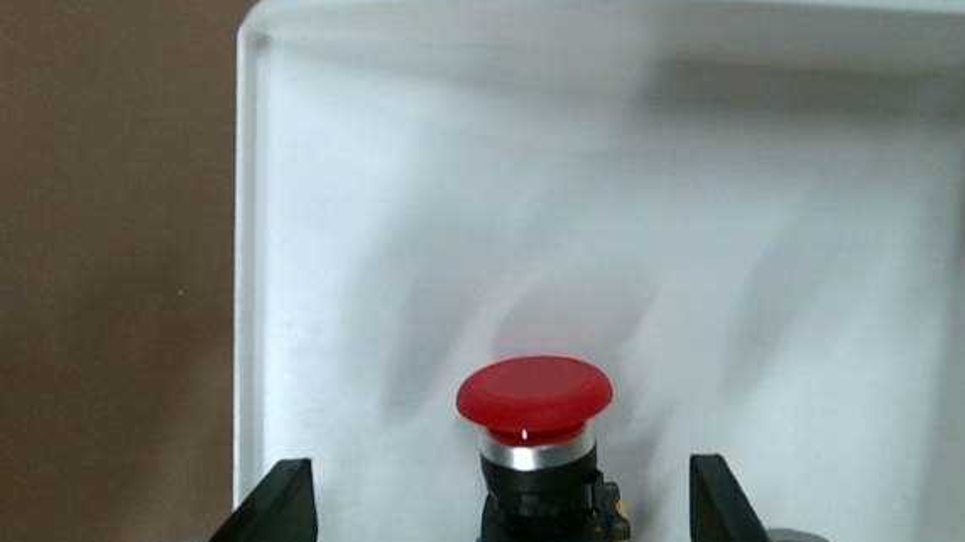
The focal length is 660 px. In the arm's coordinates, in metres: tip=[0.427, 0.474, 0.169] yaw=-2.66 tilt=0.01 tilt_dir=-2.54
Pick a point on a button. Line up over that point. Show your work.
Button: pixel (536, 402)
Where the gripper would land: (501, 465)
Error right in the image ≈ 0.009 m
Error up in the image ≈ 0.017 m
Image right, in the arm's axes = (cos(yaw), sin(yaw)) = (cos(-2.66), sin(-2.66)) = (-0.886, -0.463)
Image up, in the arm's axes = (-sin(yaw), cos(yaw)) = (0.463, -0.886)
Move = error right × image right + error up × image up = 0.009 × (-0.886, -0.463) + 0.017 × (0.463, -0.886) = (0.000, -0.019) m
Goal = tip + move = (0.427, 0.474) + (0.000, -0.019) = (0.427, 0.455) m
Length of the move = √(0.000² + (-0.019)²) = 0.019 m
Lined up before moving (within 0.02 m)? 0.019 < 0.02, so yes
